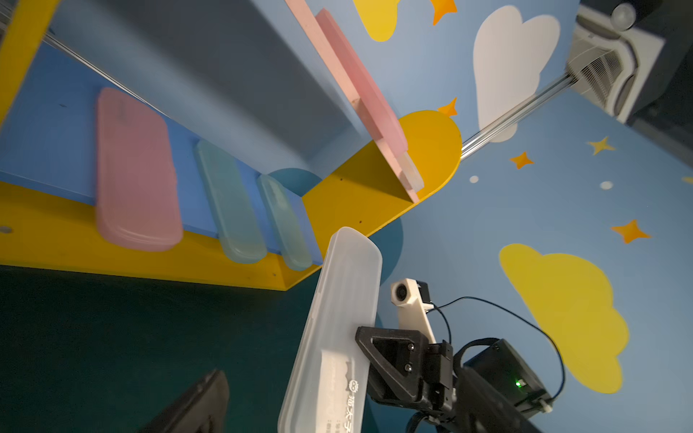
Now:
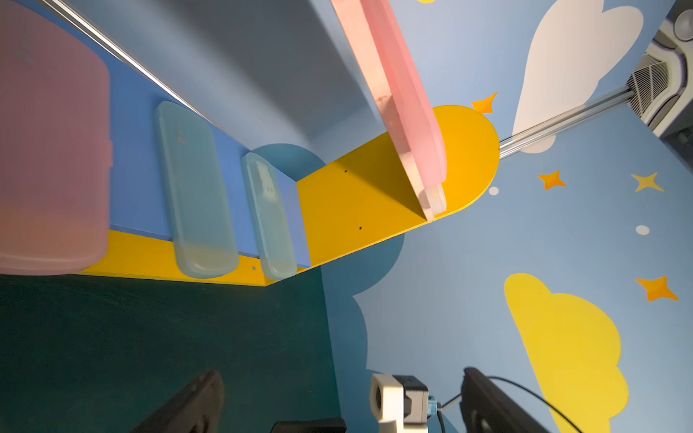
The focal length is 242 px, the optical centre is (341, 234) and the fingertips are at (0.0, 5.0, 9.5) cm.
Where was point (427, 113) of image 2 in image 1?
[383, 102]
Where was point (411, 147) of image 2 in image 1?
[381, 132]
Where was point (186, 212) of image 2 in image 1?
[226, 214]
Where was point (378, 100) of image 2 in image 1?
[352, 103]
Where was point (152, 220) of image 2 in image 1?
[204, 221]
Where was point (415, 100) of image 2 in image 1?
[374, 95]
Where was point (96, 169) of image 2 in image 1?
[170, 183]
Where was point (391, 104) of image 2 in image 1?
[361, 103]
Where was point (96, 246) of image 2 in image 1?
[176, 231]
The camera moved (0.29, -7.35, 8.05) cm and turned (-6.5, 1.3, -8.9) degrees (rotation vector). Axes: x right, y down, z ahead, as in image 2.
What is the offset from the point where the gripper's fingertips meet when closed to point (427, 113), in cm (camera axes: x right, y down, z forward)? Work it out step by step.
Same point in image 1: (383, 102)
Lens distortion: small, but non-square pixels can throw off triangulation
Depth by eye: about 16.4 cm
Right of the camera: about 5.8 cm
Down from the camera: about -7.7 cm
Offset = (right, down, depth) - fingertips = (5.8, -7.7, 16.4) - (0.0, 5.0, 9.5) = (5.8, -12.7, 6.9) cm
Between the fingers? no
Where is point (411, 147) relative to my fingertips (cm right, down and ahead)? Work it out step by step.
Same point in image 1: (381, 132)
Lens distortion: small, but non-square pixels can throw off triangulation
Depth by eye: about 16.8 cm
Right of the camera: about 4.8 cm
Down from the camera: about -5.7 cm
Offset = (right, down, depth) - fingertips = (4.8, -5.7, 16.8) - (0.0, 5.0, 9.5) = (4.8, -10.7, 7.3) cm
Between the fingers? no
